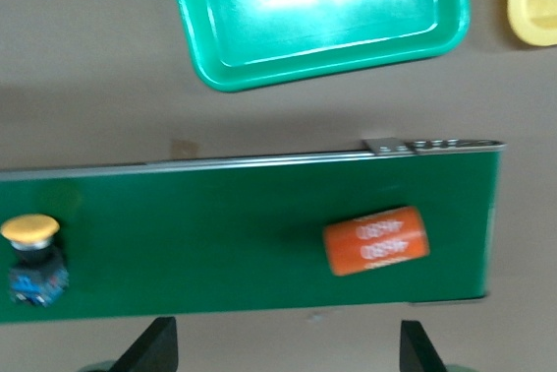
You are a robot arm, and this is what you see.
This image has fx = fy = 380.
Prompt: How far ahead of your fingertips is the yellow-capped button, counting only the way the gripper faces?
Response: around 0.167m

Prompt: Is the yellow-capped button leftward or rightward of the gripper?
Response: left

Prompt: Relative to the claw's center line in the wrist camera, how far up or down is the yellow-capped button?
Response: up 0.008m

